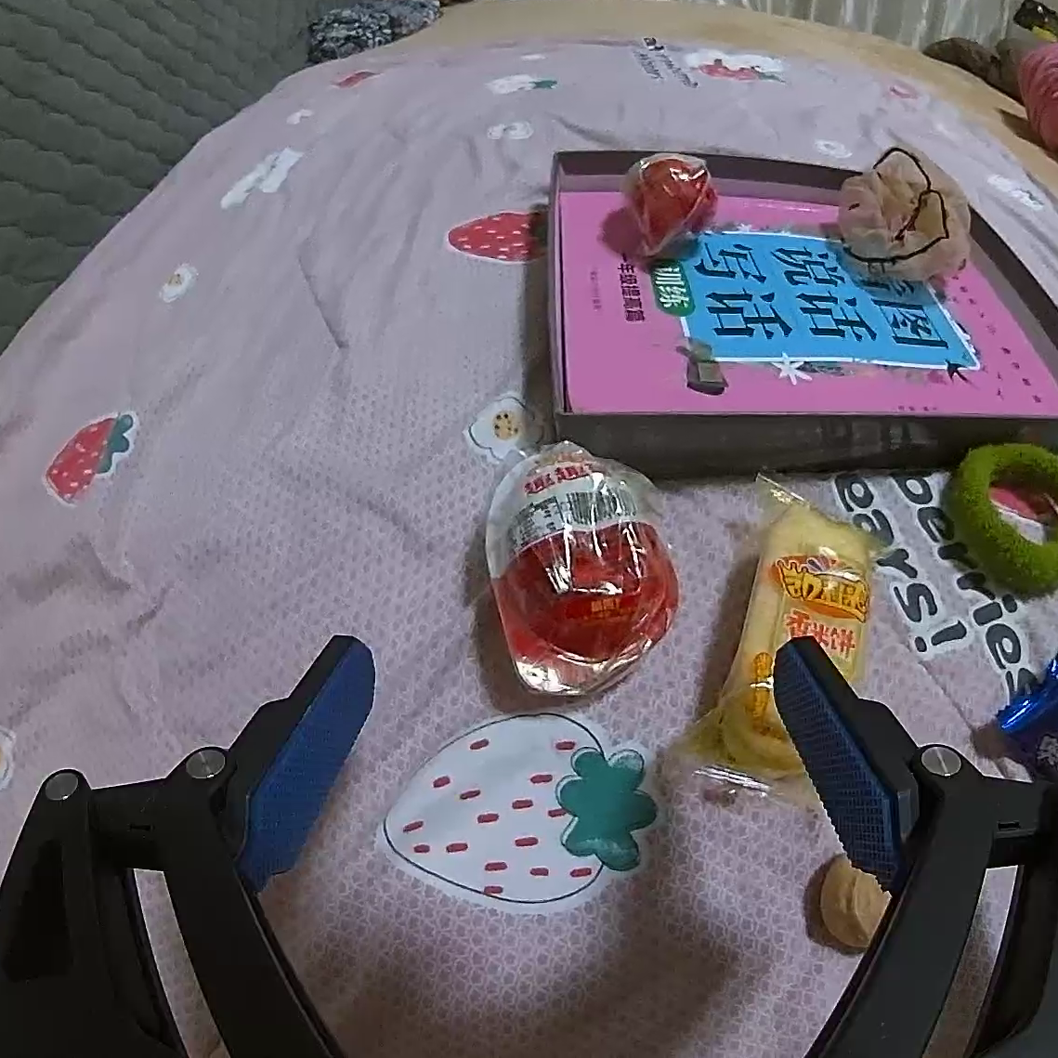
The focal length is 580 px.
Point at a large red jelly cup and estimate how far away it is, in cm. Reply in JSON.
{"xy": [578, 583], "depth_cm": 14.5}
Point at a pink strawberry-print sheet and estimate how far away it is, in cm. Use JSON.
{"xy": [263, 370], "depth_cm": 24.5}
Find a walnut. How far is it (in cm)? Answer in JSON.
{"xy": [852, 906], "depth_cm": 11.1}
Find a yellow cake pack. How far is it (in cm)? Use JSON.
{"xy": [802, 621], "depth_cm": 15.4}
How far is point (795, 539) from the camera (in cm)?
17.4
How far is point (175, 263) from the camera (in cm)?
30.7
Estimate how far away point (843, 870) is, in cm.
12.0
